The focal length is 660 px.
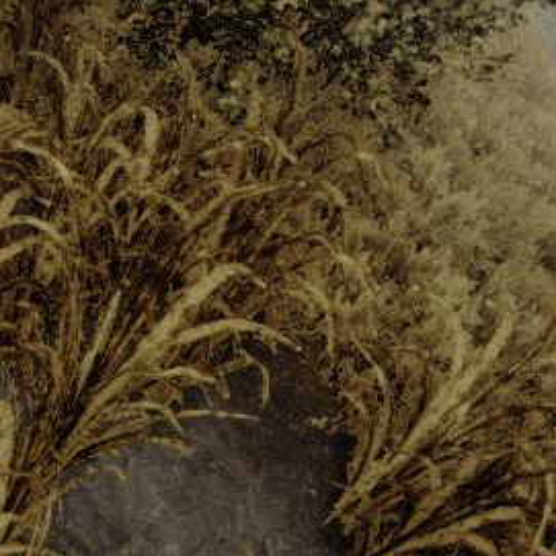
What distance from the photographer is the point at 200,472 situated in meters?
3.51

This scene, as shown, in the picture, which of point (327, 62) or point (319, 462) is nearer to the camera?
point (319, 462)

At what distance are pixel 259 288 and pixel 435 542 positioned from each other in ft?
4.20

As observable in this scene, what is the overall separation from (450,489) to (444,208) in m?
2.91

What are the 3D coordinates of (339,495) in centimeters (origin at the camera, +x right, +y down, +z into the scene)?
(31, 114, 382)

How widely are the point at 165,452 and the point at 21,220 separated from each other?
1761 millimetres

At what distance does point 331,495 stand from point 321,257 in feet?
5.75

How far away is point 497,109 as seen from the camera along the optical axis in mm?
6897

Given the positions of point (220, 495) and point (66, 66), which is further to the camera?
point (66, 66)

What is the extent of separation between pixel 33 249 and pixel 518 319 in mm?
3786

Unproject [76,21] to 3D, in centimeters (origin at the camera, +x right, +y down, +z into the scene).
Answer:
(-149, -190, 453)

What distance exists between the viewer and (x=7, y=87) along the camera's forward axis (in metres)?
4.47

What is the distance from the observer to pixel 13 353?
3.08 m

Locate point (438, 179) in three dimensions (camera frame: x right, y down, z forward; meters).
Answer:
(1.35, -0.88, 5.67)

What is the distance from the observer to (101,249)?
10.7 ft

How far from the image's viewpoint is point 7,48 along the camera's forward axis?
397 cm

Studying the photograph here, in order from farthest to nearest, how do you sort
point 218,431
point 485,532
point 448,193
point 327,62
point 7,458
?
point 448,193 → point 327,62 → point 218,431 → point 485,532 → point 7,458

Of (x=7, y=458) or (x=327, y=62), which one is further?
(x=327, y=62)

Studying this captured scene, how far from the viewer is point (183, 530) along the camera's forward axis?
332 cm

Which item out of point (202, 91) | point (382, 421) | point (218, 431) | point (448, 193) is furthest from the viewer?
point (448, 193)

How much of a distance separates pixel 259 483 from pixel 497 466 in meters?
1.34

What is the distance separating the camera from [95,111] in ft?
10.3

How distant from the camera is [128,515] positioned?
127 inches
